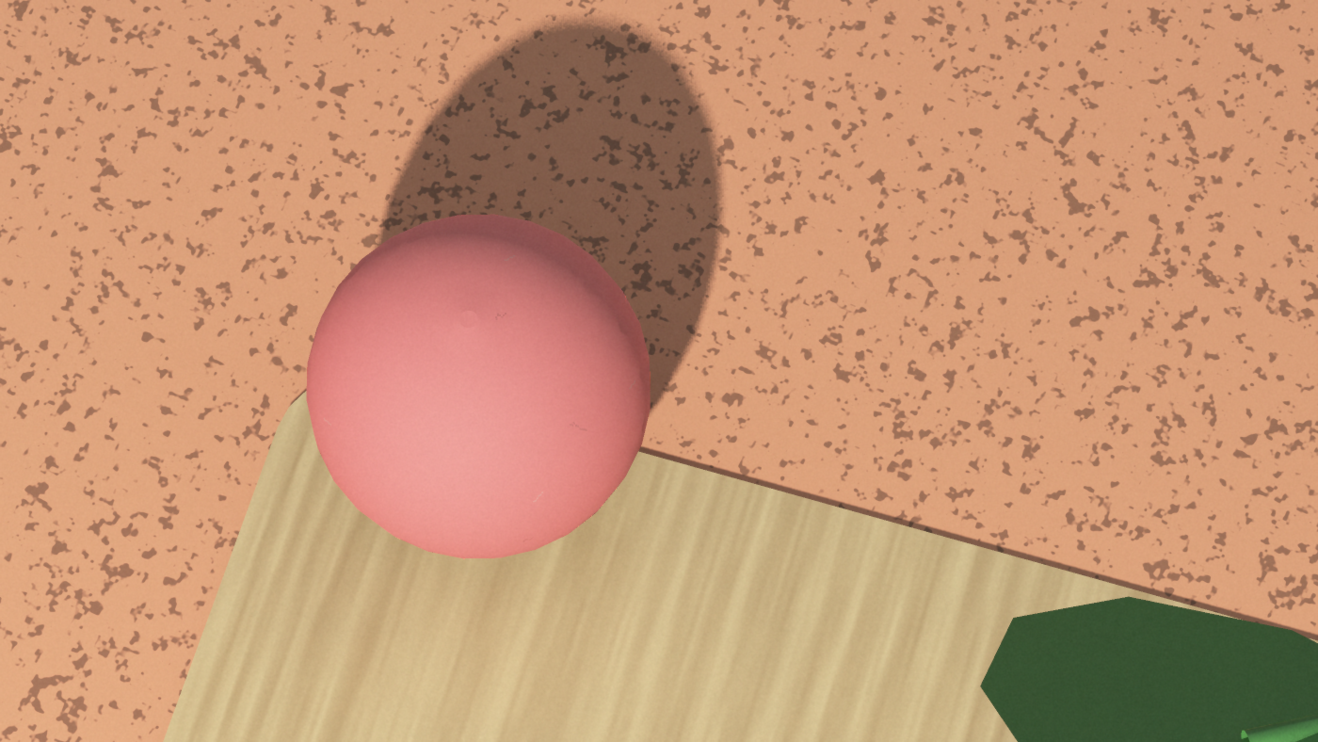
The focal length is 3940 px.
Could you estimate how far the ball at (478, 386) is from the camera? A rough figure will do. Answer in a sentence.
That's 62 centimetres.
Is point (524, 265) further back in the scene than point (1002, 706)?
yes
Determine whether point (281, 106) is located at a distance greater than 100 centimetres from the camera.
no
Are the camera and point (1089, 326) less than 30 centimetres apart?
no
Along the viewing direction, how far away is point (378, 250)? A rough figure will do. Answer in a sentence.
It's 64 centimetres away.
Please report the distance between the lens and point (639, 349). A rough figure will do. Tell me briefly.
64 centimetres or so.
